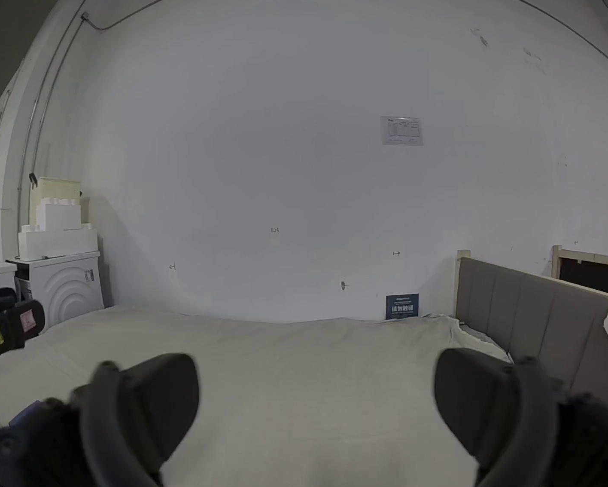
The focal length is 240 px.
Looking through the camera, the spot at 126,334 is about 35 inches away.
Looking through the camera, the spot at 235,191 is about 49 inches away.
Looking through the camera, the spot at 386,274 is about 46 inches away.
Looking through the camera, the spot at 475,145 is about 42 inches away.
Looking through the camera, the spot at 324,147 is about 46 inches away.
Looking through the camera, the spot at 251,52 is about 46 inches away.
